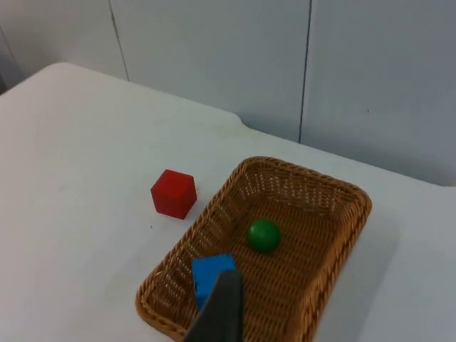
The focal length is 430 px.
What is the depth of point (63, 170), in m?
0.745
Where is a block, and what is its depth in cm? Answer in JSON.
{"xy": [206, 268], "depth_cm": 49.8}
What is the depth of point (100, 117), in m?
0.854
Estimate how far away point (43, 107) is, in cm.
88.7
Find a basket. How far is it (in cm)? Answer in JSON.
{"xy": [320, 211], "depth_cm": 61.9}
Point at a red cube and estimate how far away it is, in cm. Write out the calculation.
Pixel: (173, 192)
Edge pixels: (168, 214), (179, 172)
Size in the image = sqrt((179 - 168)^2 + (214 - 172)^2) = 43 px
Real size: about 6.5 cm
Depth = focal length * real size / size in the image = 430 * 6.5 / 43 = 65.0 cm
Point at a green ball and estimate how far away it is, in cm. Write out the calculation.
Pixel: (263, 234)
Edge pixels: (246, 236), (279, 236)
Size in the image = 279 - 246 = 33 px
Real size: about 4.2 cm
Depth = focal length * real size / size in the image = 430 * 4.2 / 33 = 54.7 cm
